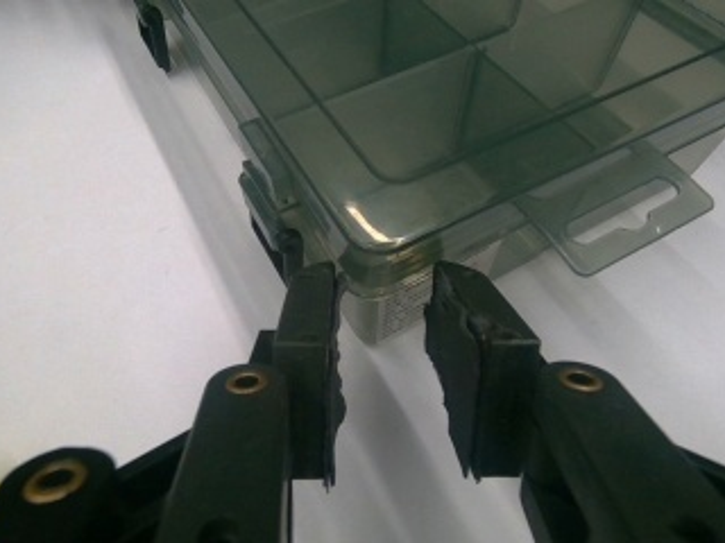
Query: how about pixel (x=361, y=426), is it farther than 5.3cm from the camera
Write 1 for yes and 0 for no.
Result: 1
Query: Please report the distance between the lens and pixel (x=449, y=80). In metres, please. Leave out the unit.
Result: 0.127
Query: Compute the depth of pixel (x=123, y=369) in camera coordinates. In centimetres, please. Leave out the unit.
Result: 13.0
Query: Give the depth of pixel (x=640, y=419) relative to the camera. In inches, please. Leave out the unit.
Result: 2.4
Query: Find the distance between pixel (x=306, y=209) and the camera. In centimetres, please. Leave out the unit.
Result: 11.1
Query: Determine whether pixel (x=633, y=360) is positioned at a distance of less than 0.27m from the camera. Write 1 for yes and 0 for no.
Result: 1
